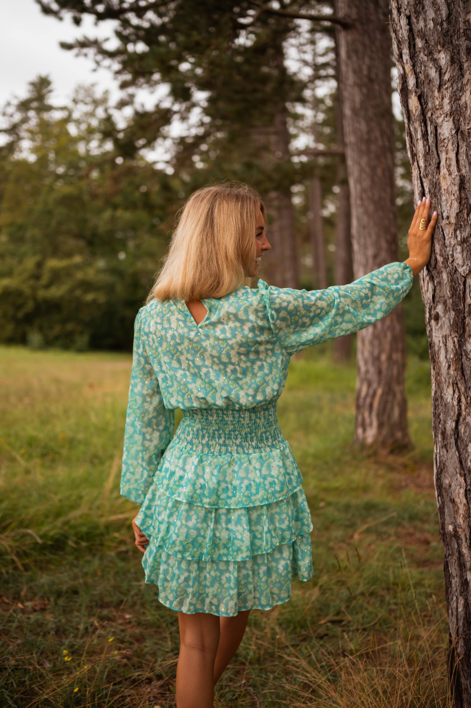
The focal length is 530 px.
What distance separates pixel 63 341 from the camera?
2180 centimetres

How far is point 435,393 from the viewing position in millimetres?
1937

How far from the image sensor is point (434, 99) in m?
1.79

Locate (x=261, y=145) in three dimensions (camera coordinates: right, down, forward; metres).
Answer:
(0.68, -5.35, 13.62)

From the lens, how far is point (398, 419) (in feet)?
17.4

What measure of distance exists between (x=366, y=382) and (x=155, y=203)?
583 cm

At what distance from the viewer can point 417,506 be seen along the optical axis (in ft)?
13.6

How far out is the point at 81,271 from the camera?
2214 centimetres

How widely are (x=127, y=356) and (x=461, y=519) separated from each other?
2011cm

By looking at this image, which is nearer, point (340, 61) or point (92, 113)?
point (340, 61)

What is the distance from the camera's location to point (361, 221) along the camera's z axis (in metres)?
5.10

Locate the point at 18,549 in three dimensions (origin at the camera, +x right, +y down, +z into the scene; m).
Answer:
(-1.30, 1.17, 3.17)

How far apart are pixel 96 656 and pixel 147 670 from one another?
0.85 ft

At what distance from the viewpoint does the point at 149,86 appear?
789 cm

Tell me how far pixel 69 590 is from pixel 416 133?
2820 millimetres

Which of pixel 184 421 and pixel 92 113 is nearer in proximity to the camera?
pixel 184 421

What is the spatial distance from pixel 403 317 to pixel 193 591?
415cm

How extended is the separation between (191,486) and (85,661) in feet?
3.76

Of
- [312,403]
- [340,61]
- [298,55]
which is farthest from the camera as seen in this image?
[298,55]

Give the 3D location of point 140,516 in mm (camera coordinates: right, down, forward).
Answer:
(-366, 622, 2031)

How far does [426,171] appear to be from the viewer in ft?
6.06

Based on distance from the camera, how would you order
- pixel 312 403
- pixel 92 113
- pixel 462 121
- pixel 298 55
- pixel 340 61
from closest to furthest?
1. pixel 462 121
2. pixel 340 61
3. pixel 312 403
4. pixel 298 55
5. pixel 92 113
